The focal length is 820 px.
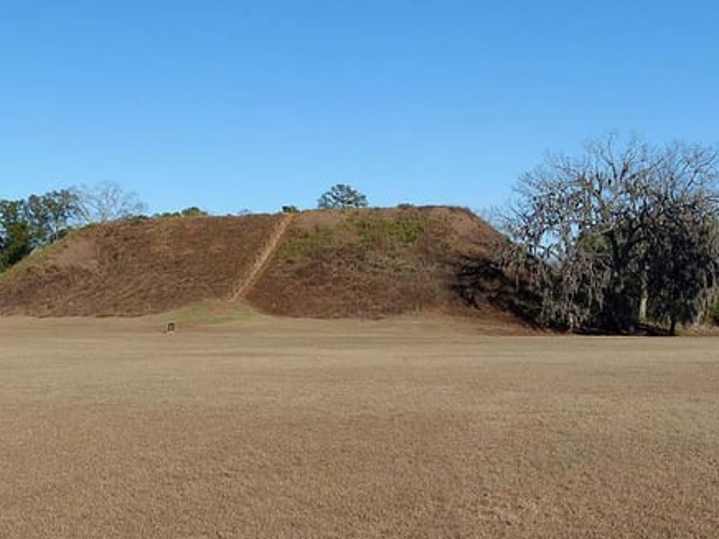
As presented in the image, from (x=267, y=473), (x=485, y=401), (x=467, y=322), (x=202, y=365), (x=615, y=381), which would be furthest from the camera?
(x=467, y=322)

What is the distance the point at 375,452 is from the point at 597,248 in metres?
36.5

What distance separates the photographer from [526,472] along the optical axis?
783 cm

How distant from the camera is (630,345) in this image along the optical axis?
29655 mm

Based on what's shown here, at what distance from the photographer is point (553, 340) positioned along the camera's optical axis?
1347 inches

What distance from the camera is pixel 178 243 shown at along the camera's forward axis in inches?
2447

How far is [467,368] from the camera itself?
18562 mm

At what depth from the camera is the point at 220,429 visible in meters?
9.86

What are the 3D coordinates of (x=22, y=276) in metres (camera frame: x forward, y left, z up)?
(59.67, 25.56, -0.50)

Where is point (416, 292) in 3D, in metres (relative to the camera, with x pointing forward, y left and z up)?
(50.12, -3.39, -1.41)

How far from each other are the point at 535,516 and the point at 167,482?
3.18m

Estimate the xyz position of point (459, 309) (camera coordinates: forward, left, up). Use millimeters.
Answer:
(47998, -5696, -2296)

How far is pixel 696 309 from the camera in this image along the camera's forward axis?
133 feet

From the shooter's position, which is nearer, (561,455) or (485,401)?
(561,455)

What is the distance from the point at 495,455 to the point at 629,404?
4603mm

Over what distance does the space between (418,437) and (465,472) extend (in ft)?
5.66

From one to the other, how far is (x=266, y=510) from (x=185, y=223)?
200 feet

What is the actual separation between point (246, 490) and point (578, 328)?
38.3 metres

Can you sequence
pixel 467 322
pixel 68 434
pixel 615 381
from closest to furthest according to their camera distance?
pixel 68 434, pixel 615 381, pixel 467 322

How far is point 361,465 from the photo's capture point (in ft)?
26.3

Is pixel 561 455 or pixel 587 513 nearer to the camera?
pixel 587 513

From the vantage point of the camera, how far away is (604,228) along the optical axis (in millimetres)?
42193

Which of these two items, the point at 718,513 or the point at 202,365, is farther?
the point at 202,365
